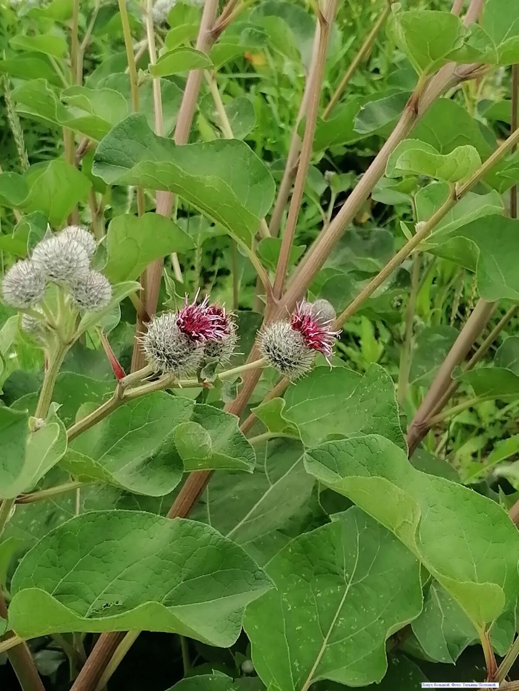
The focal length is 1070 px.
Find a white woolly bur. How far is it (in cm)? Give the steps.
Pixel: (171, 347)
Edge pixels: (148, 323), (193, 371)
Span in pixels = sqrt((193 - 148)**2 + (371 - 323)**2) = 66 px
True span ~ 2.3 cm
Distance from the camera = focal length * true span / span in pixels = 1070 * 2.3 / 66 = 37.3 cm
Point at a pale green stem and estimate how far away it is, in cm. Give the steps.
Pixel: (51, 492)
Edge pixels: (16, 501), (94, 481)
Span in pixels = sqrt((94 - 16)**2 + (501 - 481)**2) = 81 px
True span ~ 2.8 cm
Distance from the camera = focal length * true span / span in pixels = 1070 * 2.8 / 81 = 37.0 cm
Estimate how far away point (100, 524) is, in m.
0.363
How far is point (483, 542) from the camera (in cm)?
35.2
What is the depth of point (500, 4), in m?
0.435
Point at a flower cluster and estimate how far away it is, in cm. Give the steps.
Pixel: (190, 338)
Edge pixels: (145, 352), (234, 323)
Span in pixels = sqrt((234 - 145)**2 + (352 - 323)**2) = 94 px
True span ~ 3.3 cm
Distance from the camera = focal length * true span / span in pixels = 1070 * 3.3 / 94 = 37.6 cm
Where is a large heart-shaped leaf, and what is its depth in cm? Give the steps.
Pixel: (133, 579)
Edge pixels: (13, 579), (268, 579)
Span in pixels = 268 - 13 = 255 px
True span ~ 8.6 cm
Distance from the camera = focal length * true span / span in pixels = 1070 * 8.6 / 255 = 36.1 cm
